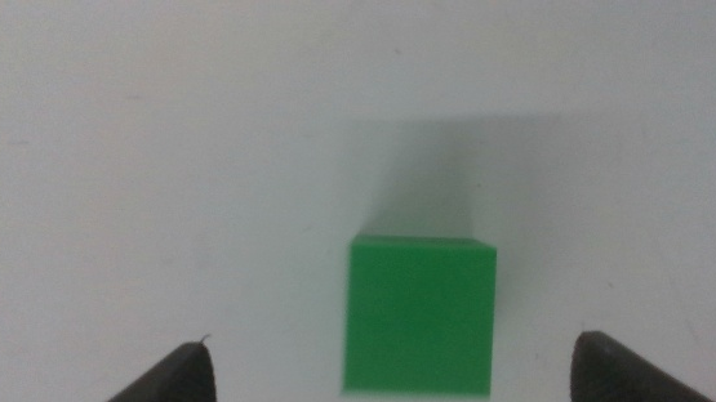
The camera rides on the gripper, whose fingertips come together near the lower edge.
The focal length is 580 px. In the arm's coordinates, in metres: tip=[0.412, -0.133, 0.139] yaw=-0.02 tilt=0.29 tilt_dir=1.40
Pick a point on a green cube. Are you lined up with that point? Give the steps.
Green cube: pixel (422, 278)
Where the gripper would land: (376, 306)
Gap right in the image ≈ 0.016 m
Gap up in the image ≈ 0.009 m
Image right, in the arm's axes = (cos(yaw), sin(yaw)) = (cos(-0.02), sin(-0.02)) = (1.000, -0.020)
Image up, in the arm's axes = (-sin(yaw), cos(yaw)) = (0.020, 1.000)
Move = gap right × image right + gap up × image up = 0.016 × (1.000, -0.020) + 0.009 × (0.020, 1.000) = (0.016, 0.009) m
Goal = tip + move = (0.412, -0.133) + (0.016, 0.009) = (0.428, -0.124) m
Length of the move = √(0.016² + 0.009²) = 0.018 m
Lined up (within 0.02 m)? 0.018 < 0.02, so yes
